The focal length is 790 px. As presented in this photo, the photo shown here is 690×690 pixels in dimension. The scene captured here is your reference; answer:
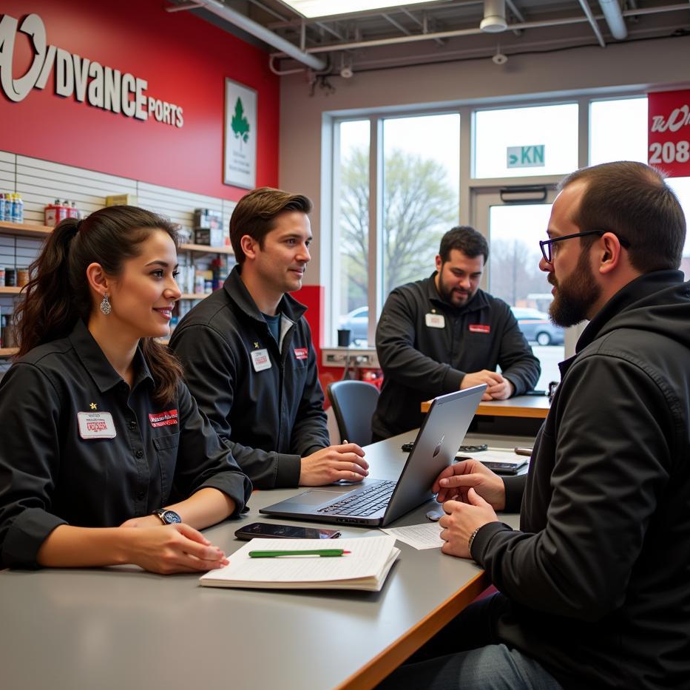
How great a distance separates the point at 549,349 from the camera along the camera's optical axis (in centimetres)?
695

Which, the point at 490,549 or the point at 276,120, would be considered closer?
the point at 490,549

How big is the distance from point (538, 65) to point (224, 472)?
18.8 ft

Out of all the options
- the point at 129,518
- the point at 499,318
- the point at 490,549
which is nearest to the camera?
the point at 490,549

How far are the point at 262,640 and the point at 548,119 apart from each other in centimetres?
646

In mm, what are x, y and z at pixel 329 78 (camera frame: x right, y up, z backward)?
(-146, 2502, -7391)

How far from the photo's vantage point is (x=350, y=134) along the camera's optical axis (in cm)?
763

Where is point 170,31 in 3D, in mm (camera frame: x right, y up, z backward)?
(-1312, 2357, -5919)

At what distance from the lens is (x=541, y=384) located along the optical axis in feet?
23.3

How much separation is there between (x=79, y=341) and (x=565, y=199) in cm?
111

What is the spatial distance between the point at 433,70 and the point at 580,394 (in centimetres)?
626

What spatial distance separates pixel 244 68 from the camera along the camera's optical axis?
273 inches

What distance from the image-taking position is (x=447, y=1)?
5.86m

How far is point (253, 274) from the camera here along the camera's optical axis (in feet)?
9.09

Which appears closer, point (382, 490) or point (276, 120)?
point (382, 490)

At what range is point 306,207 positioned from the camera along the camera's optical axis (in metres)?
2.90

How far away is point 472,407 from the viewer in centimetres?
210

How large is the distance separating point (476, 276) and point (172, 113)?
3013 millimetres

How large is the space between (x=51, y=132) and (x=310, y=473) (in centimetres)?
352

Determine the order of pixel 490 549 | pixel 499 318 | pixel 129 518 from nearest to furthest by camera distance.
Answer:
pixel 490 549 < pixel 129 518 < pixel 499 318

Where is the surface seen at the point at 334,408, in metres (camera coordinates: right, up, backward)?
(-0.05, -0.29, -3.57)

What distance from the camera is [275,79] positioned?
294 inches
